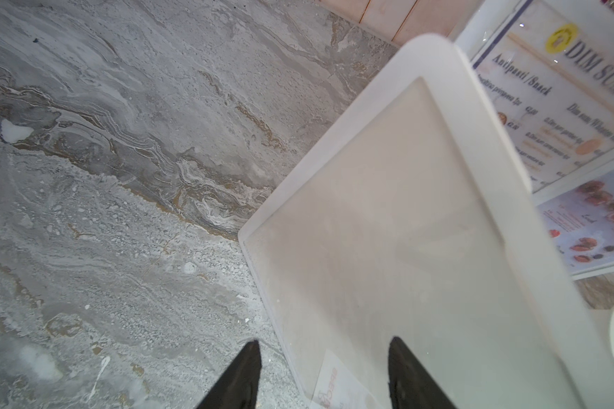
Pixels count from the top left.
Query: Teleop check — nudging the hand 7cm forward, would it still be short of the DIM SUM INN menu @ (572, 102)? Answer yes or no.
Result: Yes
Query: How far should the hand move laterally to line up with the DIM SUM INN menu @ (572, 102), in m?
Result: Right: 0.159m
